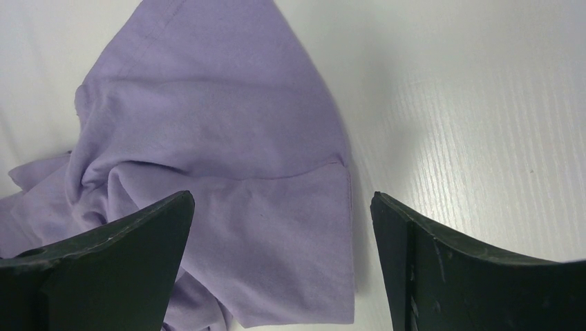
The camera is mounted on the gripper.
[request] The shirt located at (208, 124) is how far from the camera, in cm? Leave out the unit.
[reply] 22.5
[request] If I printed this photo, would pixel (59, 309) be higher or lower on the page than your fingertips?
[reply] lower
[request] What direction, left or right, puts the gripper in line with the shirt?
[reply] left
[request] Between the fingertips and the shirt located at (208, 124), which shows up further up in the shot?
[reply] the shirt located at (208, 124)
